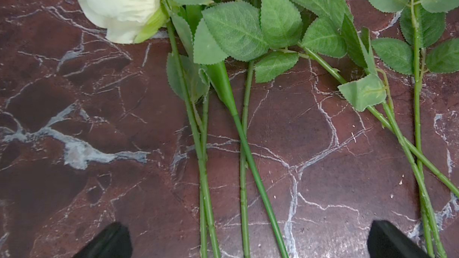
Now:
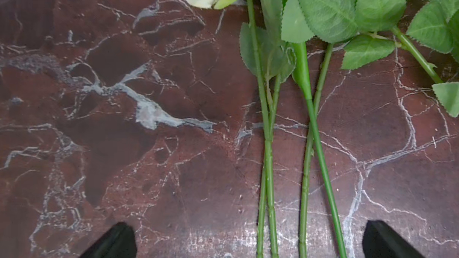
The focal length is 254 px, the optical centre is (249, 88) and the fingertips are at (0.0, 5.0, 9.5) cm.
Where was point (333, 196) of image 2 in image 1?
[269, 204]
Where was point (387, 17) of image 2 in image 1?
[290, 34]
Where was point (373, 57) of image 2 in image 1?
[281, 69]
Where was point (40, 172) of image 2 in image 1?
out of view
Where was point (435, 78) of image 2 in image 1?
[341, 80]
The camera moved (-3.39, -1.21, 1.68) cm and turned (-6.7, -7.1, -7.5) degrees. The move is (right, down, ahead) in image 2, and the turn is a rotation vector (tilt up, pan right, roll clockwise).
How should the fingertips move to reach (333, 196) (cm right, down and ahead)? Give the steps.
Match in image 1: (269, 204)
Lens distortion: small
Corrected for the turn = (269, 204) rotated by (6.7, 7.1, 7.5) degrees = (286, 175)
Disparity in x = 286 − 333 = -47 px
Pixels from centre = 286 − 249 = 37 px
Depth = (focal length × move right − pixels from centre × move ahead) ÷ disparity = (254 × (-3.39) − 37 × 1.68) ÷ (-47) = (-861.06 − 62.16) ÷ (-47) = -923.22 ÷ (-47) = 19.6 cm
Right of the camera ≈ 6.5 cm
Down from the camera ≈ 7.8 cm
Offset = (right, down, depth) − fingertips = (6.5, 7.8, 19.6) − (0.0, 5.0, 9.5) = (6.5, 2.8, 10.1) cm
Between the fingers? no
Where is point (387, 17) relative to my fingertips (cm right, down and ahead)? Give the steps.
Match in image 1: (290, 34)
Lens distortion: small
Corrected for the turn = (290, 34) rotated by (6.7, 7.1, 7.5) degrees = (334, 8)
Disparity in x = 334 − 387 = -53 px
Pixels from centre = 334 − 249 = 85 px
Depth = (focal length × move right − pixels from centre × move ahead) ÷ disparity = (254 × (-3.39) − 85 × 1.68) ÷ (-53) = (-861.06 − 142.8) ÷ (-53) = -1003.86 ÷ (-53) = 18.9 cm
Right of the camera ≈ 10.3 cm
Down from the camera ≈ -4.9 cm
Offset = (right, down, depth) − fingertips = (10.3, -4.9, 18.9) − (0.0, 5.0, 9.5) = (10.3, -9.9, 9.4) cm
Between the fingers? no
